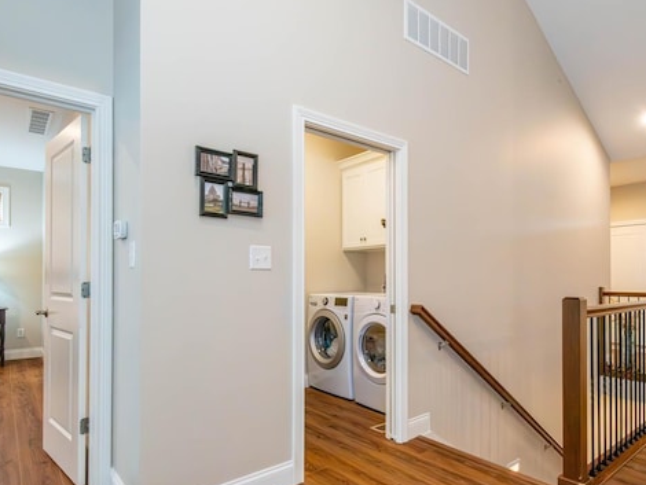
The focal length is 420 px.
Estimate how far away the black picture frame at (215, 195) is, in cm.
192.2
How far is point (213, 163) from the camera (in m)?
1.912
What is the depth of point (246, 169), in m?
2.010
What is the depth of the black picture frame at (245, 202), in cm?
202.5
